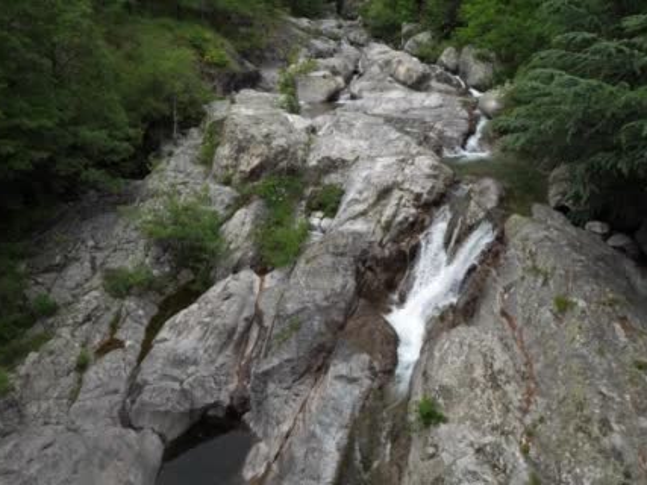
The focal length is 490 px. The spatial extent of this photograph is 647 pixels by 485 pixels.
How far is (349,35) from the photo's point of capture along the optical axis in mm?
39688

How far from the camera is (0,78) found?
1241cm

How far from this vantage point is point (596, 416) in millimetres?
8467

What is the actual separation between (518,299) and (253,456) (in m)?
6.65

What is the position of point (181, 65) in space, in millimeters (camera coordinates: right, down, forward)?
(-5757, -7145, 19836)

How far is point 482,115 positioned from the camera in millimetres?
21524

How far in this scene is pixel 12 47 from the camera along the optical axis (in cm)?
1232

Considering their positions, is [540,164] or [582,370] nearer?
[582,370]

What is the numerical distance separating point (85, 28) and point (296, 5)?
111ft

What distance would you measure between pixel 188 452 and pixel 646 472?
344 inches

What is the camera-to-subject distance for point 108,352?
12103 mm

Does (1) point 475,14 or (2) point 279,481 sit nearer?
(2) point 279,481

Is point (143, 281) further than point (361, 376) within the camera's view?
Yes

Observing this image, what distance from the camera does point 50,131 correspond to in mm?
13764

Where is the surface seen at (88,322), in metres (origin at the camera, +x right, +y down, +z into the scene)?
(-6.09, 2.06, 12.72)

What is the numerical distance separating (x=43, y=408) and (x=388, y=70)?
950 inches

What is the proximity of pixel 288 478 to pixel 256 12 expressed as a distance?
27885 millimetres

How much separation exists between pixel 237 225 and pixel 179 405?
5.78 m

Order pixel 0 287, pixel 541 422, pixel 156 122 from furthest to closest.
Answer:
1. pixel 156 122
2. pixel 0 287
3. pixel 541 422

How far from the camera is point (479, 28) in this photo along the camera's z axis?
25.9 m

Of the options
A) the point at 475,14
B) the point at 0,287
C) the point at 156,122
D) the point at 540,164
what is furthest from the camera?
the point at 475,14

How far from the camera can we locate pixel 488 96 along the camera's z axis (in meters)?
22.1

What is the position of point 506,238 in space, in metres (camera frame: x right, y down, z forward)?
(4.58, -0.10, 12.24)
